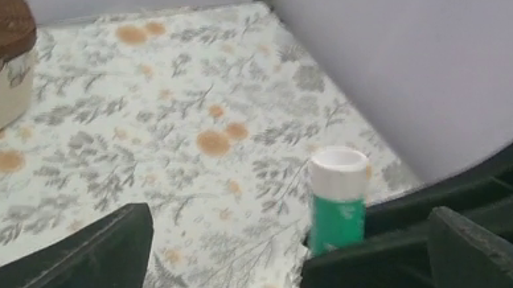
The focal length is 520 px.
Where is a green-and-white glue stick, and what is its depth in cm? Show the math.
Location: (336, 167)
Opposite edges: (339, 147), (339, 247)
Span in the image = 247 - 147 = 100 px
True span ≈ 3.6 cm
Distance = focal length × true span / span in the image = 520 × 3.6 / 100 = 18.7 cm
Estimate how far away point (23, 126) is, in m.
0.55
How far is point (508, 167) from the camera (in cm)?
19.2
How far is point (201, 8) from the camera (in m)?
0.79
